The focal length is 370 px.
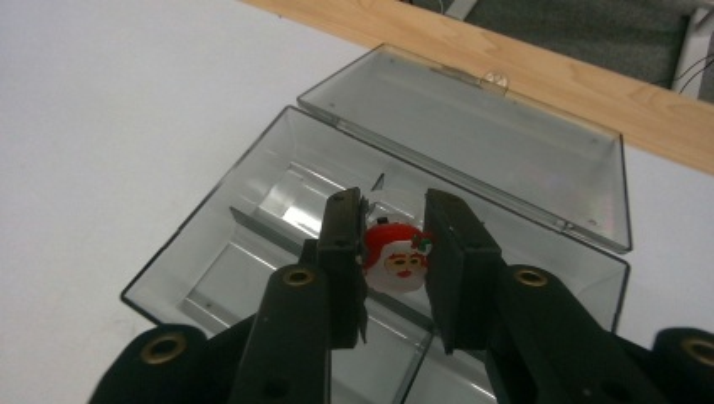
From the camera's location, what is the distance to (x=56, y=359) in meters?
0.18

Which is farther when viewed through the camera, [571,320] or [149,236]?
[149,236]

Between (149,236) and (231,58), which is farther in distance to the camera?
(231,58)

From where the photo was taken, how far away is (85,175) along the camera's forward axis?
22.8 centimetres

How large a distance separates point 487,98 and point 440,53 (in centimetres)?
7.9

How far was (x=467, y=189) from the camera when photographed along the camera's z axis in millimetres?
182

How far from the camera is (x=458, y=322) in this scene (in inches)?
3.02

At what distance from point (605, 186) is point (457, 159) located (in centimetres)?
9.6

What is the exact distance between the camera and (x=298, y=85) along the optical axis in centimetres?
26.9

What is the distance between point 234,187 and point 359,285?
0.419 ft

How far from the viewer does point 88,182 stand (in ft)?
0.74

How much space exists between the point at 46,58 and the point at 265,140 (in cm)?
21.9

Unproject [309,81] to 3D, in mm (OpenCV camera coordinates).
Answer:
(-35, -89, 271)

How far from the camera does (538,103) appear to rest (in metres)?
0.27

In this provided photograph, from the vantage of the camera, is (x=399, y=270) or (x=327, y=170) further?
(x=327, y=170)

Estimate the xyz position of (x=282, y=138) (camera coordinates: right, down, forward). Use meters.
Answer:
(-0.042, -0.036, 0.208)

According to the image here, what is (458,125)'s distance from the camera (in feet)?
0.83

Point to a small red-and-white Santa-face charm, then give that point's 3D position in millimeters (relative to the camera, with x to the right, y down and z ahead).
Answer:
(393, 256), at (9, 13, 89)
